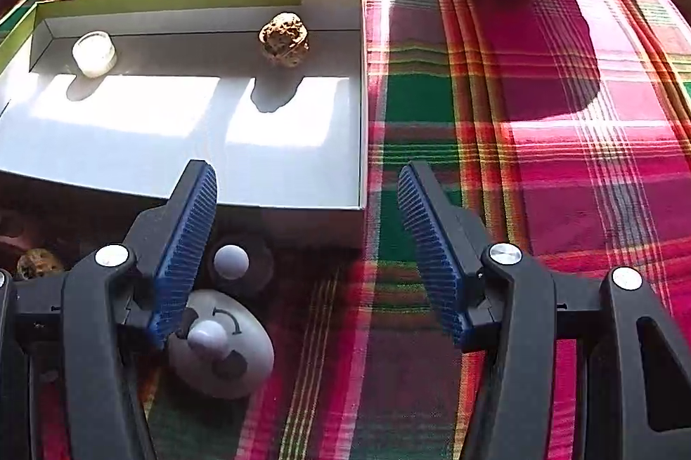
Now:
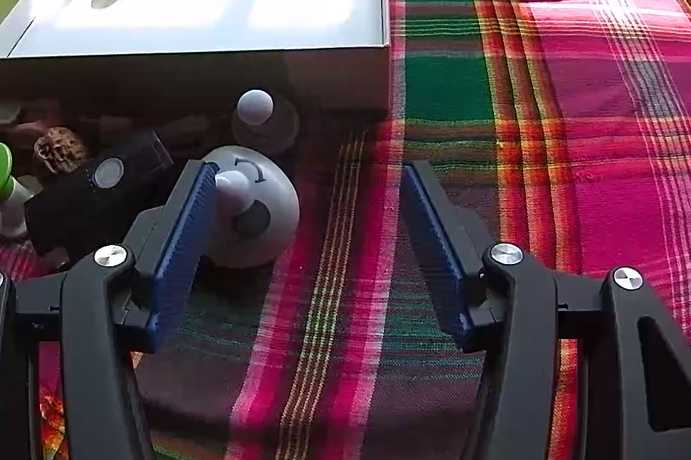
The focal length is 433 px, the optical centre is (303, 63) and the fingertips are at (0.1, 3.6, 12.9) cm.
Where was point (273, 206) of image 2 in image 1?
[249, 356]
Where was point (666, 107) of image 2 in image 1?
[637, 235]
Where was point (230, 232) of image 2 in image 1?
[210, 372]
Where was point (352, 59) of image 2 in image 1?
[326, 215]
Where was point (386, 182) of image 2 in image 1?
[356, 326]
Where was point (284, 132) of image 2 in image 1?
[259, 277]
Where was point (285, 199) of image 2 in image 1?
[260, 348]
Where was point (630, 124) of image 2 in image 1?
[599, 257]
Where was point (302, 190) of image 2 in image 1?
[276, 336]
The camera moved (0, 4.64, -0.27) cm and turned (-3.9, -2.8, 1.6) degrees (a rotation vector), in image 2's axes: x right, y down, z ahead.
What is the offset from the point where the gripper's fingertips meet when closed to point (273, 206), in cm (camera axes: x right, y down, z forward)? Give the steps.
Same point in image 1: (249, 356)
Lens distortion: too large to triangulate
Depth by eye ≈ 13.2 cm
Right of the camera ≈ -0.9 cm
Down from the camera ≈ 4.6 cm
Offset = (right, down, depth) - fingertips = (-0.9, 4.6, 13.2) - (0.1, 3.6, 12.9) = (-1.0, 1.0, 0.3) cm
Would closing now pinch that exact spot? yes
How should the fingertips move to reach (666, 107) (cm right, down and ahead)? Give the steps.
Same point in image 1: (637, 235)
Lens distortion: too large to triangulate
Depth by eye ≈ 14.5 cm
Right of the camera ≈ 16.5 cm
Down from the camera ≈ 2.0 cm
Offset = (right, down, depth) - fingertips = (16.5, 2.0, 14.5) - (0.1, 3.6, 12.9) = (16.4, -1.6, 1.6) cm
Would closing now pinch that exact spot? no
